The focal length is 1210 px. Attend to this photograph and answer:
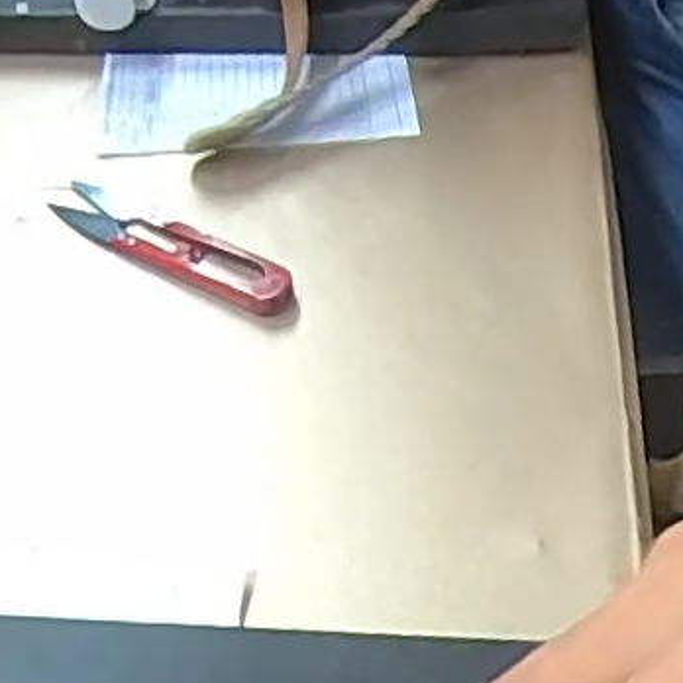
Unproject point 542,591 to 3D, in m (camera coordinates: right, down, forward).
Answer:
(0.061, 0.076, 0.372)

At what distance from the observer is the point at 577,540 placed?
387 mm

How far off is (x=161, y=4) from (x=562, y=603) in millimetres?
342

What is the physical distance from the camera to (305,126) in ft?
1.754

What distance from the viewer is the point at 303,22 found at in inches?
21.88

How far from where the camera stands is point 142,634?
1.113 ft

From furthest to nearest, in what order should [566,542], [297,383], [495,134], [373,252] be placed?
[495,134], [373,252], [297,383], [566,542]

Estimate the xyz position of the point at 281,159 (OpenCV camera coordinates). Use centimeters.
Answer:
(-2.6, -7.9, 52.5)

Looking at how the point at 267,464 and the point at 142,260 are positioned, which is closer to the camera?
the point at 267,464

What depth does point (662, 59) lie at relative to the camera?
676 millimetres

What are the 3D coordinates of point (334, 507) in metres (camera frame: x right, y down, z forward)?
(-0.002, 0.054, 0.395)

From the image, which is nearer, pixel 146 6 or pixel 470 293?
pixel 470 293

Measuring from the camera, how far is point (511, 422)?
428 mm

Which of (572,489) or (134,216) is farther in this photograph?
(134,216)

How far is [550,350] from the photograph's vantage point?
1.499 ft

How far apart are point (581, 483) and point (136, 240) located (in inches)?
7.85

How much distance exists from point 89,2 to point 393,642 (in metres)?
0.340

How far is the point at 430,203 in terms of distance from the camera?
20.08 inches

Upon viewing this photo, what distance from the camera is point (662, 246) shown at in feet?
2.158

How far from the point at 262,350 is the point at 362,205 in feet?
0.295

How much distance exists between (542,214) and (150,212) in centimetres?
16.2

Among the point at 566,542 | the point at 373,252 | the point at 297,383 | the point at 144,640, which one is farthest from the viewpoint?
the point at 373,252

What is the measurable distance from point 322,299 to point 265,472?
3.51 inches
